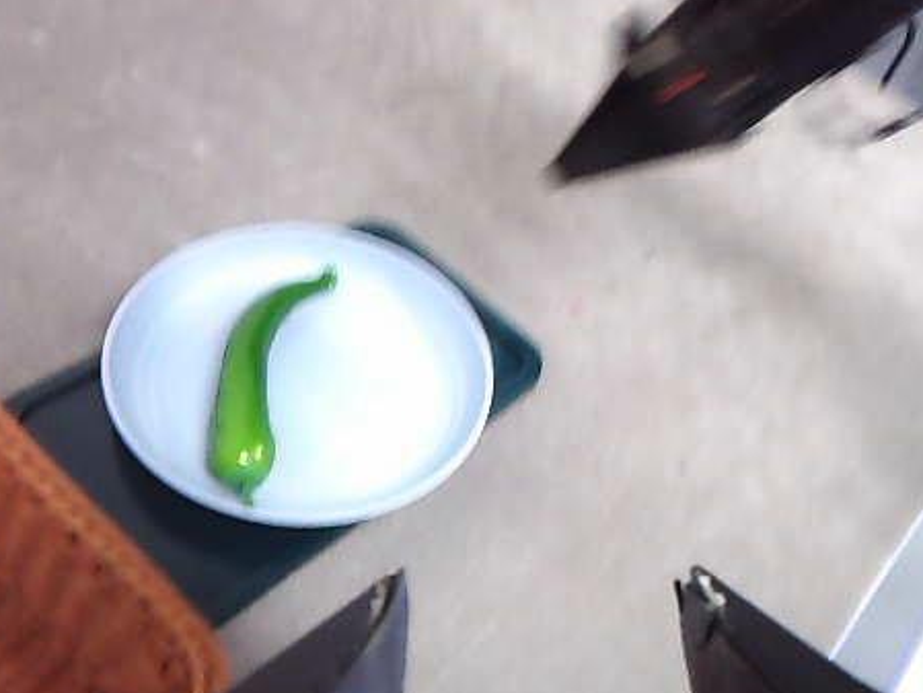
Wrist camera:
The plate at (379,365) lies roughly 435 millimeters from the fingertips.
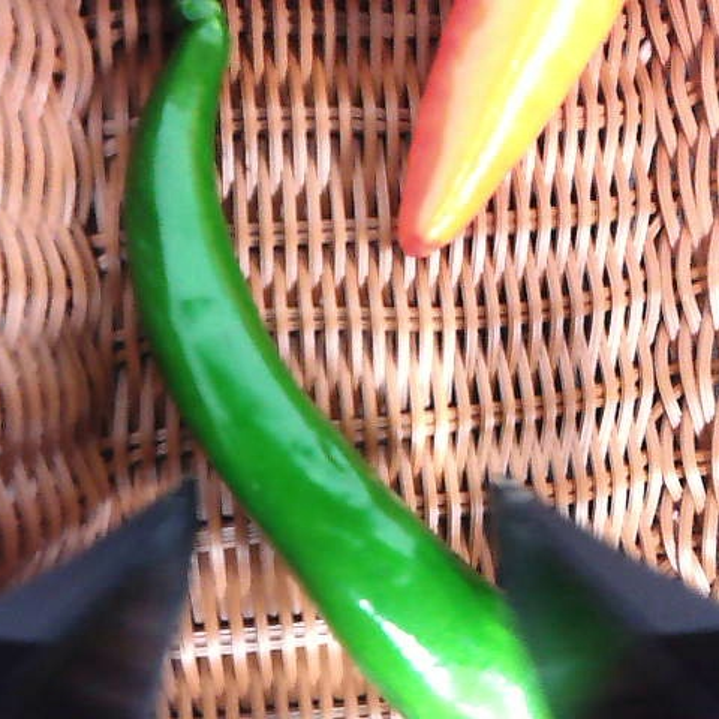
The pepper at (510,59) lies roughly 94 millimeters from the fingertips.
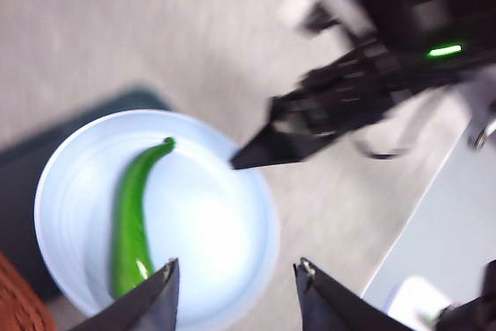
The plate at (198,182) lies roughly 325 millimeters from the fingertips.
